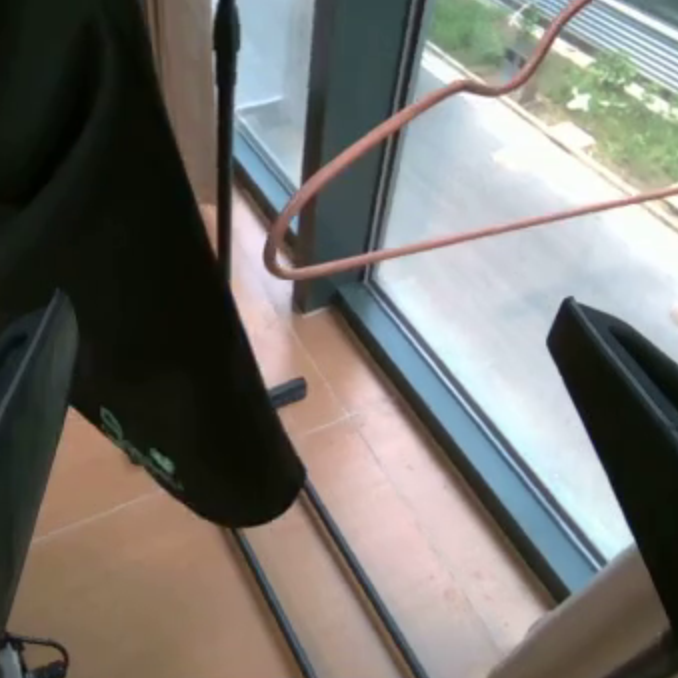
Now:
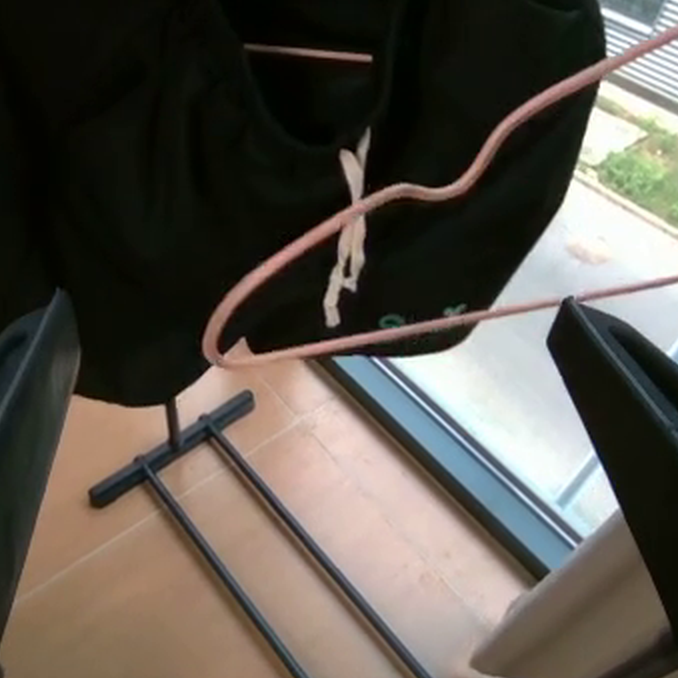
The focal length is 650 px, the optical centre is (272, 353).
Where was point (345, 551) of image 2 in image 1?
[371, 550]
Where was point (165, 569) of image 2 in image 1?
[190, 533]
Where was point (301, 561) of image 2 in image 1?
[325, 551]
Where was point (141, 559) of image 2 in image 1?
[169, 519]
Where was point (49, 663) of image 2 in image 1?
[65, 598]
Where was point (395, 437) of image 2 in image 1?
[442, 447]
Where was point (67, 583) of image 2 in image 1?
[95, 528]
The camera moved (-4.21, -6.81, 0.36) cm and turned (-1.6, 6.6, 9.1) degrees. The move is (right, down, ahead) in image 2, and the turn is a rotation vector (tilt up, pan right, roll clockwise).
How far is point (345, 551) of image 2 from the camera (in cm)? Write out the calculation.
In image 1: (371, 550)
Lens distortion: small
Corrected for the turn = (371, 550) rotated by (1.6, -6.6, -9.1) degrees = (323, 516)
Shift in y = 516 - 551 = -35 px
Pixels from centre = 516 - 353 = 163 px
Depth = (focal length · move down - pixels from centre · move ahead) / shift = (650 · (-6.81) - 163 · 0.36) / (-35) = (-4426.5 - 58.68) / (-35) = -4485.18 / (-35) = 128.1 cm
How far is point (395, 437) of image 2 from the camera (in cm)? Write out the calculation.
In image 1: (442, 447)
Lens distortion: small
Corrected for the turn = (442, 447) rotated by (1.6, -6.6, -9.1) degrees = (375, 405)
Shift in y = 405 - 437 = -32 px
Pixels from centre = 405 - 353 = 52 px
Depth = (focal length · move down - pixels from centre · move ahead) / shift = (650 · (-6.81) - 52 · 0.36) / (-32) = (-4426.5 - 18.72) / (-32) = -4445.22 / (-32) = 138.9 cm
